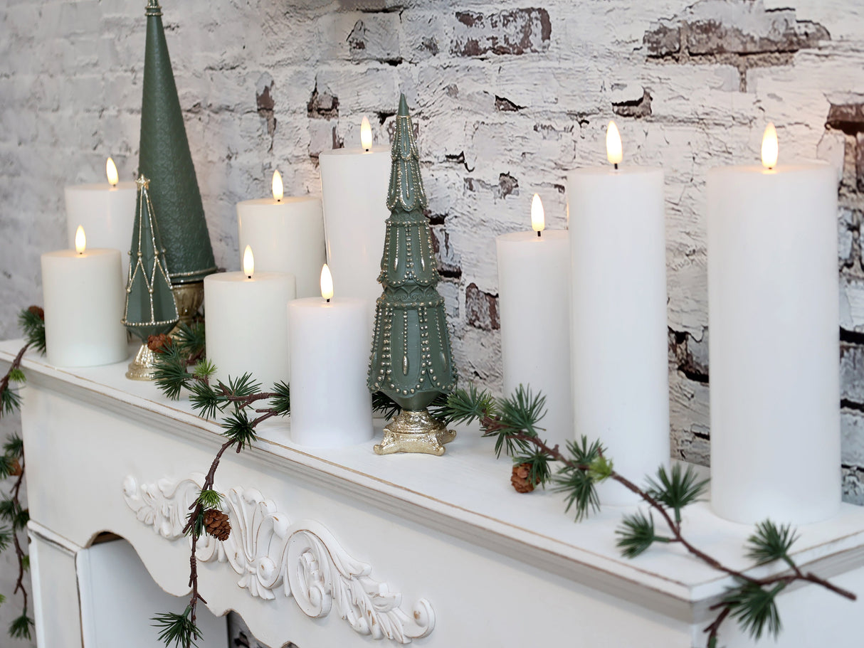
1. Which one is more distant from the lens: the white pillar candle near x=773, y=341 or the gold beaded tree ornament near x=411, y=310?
The gold beaded tree ornament.
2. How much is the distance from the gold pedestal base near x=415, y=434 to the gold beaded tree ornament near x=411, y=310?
11.3cm.
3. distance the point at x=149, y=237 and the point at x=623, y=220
65.2cm.
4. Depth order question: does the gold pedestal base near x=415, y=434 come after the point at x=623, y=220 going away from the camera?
Yes.
